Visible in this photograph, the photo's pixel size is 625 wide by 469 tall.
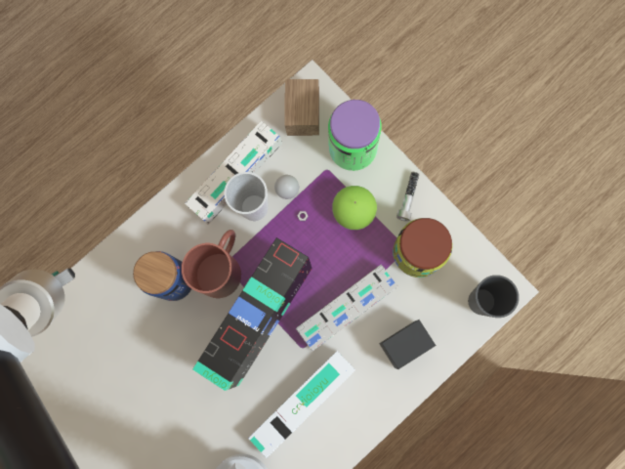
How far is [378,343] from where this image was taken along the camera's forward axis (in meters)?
1.111

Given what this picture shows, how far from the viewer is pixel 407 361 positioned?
1035 millimetres

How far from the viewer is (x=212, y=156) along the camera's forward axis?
1.178 metres

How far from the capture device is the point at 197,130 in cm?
213.7

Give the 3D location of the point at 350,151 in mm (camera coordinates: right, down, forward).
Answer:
(60, -132, 1051)

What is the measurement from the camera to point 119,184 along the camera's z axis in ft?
6.940

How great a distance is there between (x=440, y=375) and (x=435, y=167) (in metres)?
1.099

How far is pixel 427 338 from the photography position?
3.413 feet

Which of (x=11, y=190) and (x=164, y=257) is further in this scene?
(x=11, y=190)

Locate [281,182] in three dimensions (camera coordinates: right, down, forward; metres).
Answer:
(-0.053, -0.089, 1.122)

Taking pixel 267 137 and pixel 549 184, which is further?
pixel 549 184

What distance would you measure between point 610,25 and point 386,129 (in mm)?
814

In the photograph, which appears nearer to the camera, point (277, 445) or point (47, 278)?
point (47, 278)

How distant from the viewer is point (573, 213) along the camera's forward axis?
2044 millimetres

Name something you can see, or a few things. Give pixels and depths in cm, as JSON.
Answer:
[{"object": "block", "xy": [302, 106], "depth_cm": 112.9}]

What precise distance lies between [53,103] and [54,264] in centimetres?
53.8

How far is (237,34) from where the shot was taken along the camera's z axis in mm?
2189

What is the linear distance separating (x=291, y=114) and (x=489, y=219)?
3.632 feet
